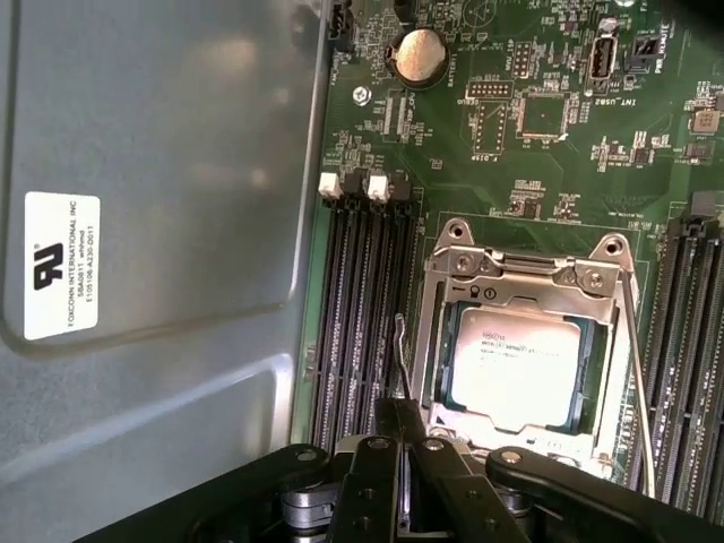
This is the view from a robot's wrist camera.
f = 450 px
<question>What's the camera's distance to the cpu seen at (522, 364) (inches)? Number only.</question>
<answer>6.4</answer>
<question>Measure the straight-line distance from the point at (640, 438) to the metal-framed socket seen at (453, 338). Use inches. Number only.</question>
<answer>2.9</answer>
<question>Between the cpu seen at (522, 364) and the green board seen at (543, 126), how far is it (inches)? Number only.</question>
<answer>3.5</answer>
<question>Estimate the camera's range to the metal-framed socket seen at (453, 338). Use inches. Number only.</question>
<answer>6.7</answer>
